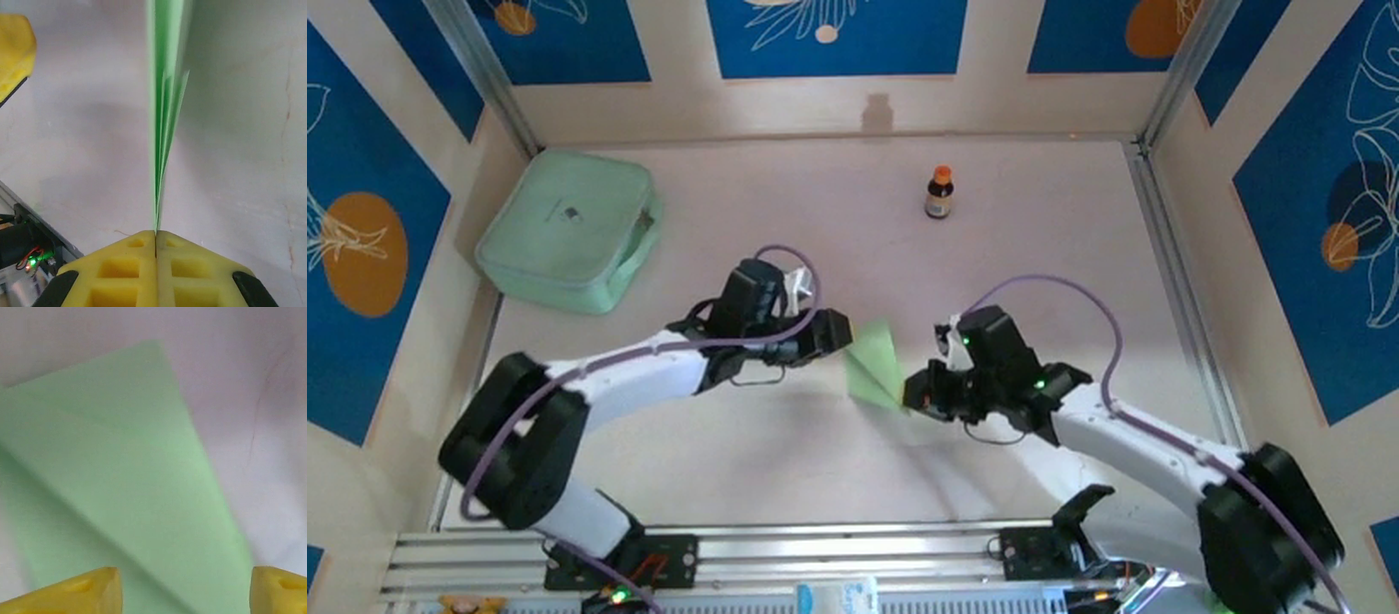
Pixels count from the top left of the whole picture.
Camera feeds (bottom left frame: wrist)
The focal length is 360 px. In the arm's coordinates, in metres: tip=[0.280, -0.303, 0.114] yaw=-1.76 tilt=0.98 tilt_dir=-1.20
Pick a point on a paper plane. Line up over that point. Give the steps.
Paper plane: at (124, 497)
Where the gripper would land: (3, 534)
Error right in the picture ~ 0.070 m
Error up in the picture ~ 0.009 m
Picture right, in the arm's axes = (cos(yaw), sin(yaw)) = (cos(-1.76), sin(-1.76)) = (-0.188, -0.982)
Picture up, in the arm's axes = (-sin(yaw), cos(yaw)) = (0.982, -0.188)
Move = error right * picture right + error up * picture up = 0.070 * (-0.188, -0.982) + 0.009 * (0.982, -0.188) = (-0.004, -0.070) m
Goal = tip + move = (0.280, -0.303) + (-0.004, -0.070) = (0.276, -0.373) m
Length of the move = sqrt((-0.004)**2 + (-0.070)**2) = 0.070 m
Lined up to begin with (within 0.02 m)? 0.070 >= 0.02, so no
